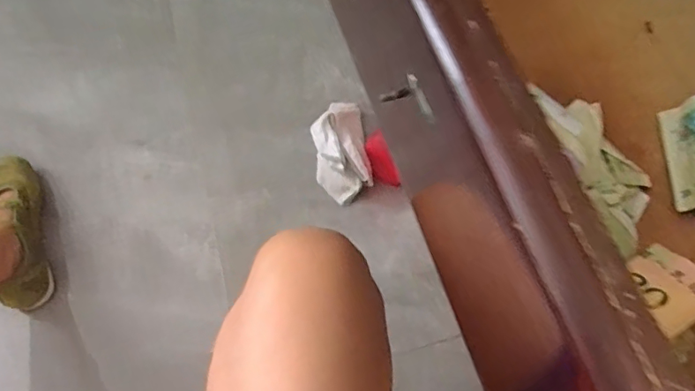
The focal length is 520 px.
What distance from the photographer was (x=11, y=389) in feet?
2.42

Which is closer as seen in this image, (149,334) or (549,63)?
(549,63)

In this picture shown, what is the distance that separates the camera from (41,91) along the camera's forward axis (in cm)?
94.3

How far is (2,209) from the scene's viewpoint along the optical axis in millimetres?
762

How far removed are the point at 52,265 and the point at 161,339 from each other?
0.19 meters

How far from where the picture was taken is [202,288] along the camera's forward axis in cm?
78.5

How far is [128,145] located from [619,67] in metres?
0.80

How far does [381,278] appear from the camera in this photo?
822 mm

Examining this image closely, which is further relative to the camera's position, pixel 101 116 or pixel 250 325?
pixel 101 116

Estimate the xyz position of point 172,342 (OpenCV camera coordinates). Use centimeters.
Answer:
(-25.9, 21.7, 76.8)

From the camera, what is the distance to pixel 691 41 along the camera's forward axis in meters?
0.32

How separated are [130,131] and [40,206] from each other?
0.664ft

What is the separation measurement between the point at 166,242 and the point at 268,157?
21.6 cm

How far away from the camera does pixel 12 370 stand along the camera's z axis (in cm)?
74.2

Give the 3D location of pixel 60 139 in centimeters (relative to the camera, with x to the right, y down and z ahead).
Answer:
(-48.7, -9.3, 89.4)

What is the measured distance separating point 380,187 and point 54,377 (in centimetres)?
56.3

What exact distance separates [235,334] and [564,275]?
33.4cm

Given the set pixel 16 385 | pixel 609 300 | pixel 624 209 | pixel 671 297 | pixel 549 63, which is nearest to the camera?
pixel 609 300

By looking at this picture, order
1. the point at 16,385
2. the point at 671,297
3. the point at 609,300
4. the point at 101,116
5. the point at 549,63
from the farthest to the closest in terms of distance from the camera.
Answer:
the point at 101,116 > the point at 16,385 > the point at 549,63 > the point at 671,297 > the point at 609,300

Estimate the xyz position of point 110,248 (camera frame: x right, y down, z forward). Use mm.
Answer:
(-385, 87, 850)

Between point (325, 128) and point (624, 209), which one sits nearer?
point (624, 209)

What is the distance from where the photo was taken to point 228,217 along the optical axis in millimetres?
850

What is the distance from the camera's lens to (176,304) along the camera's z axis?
2.546 feet
